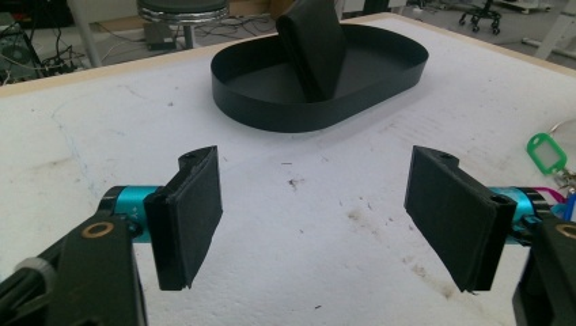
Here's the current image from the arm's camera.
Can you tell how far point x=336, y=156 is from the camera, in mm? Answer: About 251 mm.
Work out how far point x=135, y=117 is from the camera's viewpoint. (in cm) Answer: The depth is 27.2 cm.
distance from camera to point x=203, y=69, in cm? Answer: Around 35.6 cm.
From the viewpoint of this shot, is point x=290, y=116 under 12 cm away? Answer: No.
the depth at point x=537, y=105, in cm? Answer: Approximately 35.5 cm.
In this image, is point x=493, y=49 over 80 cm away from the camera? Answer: No.
